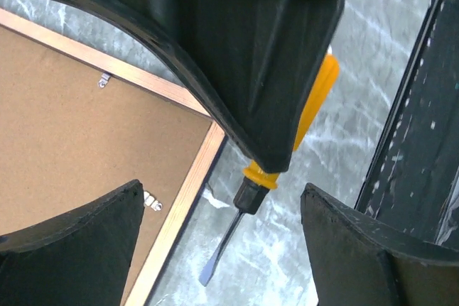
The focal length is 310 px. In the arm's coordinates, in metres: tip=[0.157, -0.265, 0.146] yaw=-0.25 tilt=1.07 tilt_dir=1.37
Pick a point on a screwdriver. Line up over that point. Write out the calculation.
Screwdriver: pixel (258, 182)
Going straight down, the gripper lands at: (242, 197)
Offset right in the image ≈ 0.018 m
Offset up in the image ≈ 0.003 m
Image right, in the arm's axes = (cos(yaw), sin(yaw)) = (cos(-0.25), sin(-0.25)) = (0.969, -0.247)
Image up, in the arm's axes = (-sin(yaw), cos(yaw)) = (0.247, 0.969)
Move = offset right × image right + offset up × image up = 0.018 × (0.969, -0.247) + 0.003 × (0.247, 0.969) = (0.018, -0.002) m
Target = tip + move = (0.157, -0.265) + (0.018, -0.002) = (0.175, -0.267) m
Length of the move = √(0.018² + (-0.002)²) = 0.018 m
Lined up to begin with (within 0.02 m)? 0.018 < 0.02, so yes
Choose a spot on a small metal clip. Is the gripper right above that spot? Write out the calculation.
Small metal clip: pixel (102, 83)
Going straight down, the gripper lands at: (242, 197)
Offset right in the image ≈ -0.135 m
Offset up in the image ≈ 0.109 m
Image right, in the arm's axes = (cos(yaw), sin(yaw)) = (cos(-0.25), sin(-0.25)) = (0.969, -0.247)
Image up, in the arm's axes = (-sin(yaw), cos(yaw)) = (0.247, 0.969)
Move = offset right × image right + offset up × image up = -0.135 × (0.969, -0.247) + 0.109 × (0.247, 0.969) = (-0.104, 0.139) m
Target = tip + move = (0.157, -0.265) + (-0.104, 0.139) = (0.053, -0.126) m
Length of the move = √((-0.104)² + 0.139²) = 0.174 m
Lined up (within 0.02 m)? 0.174 ≥ 0.02, so no
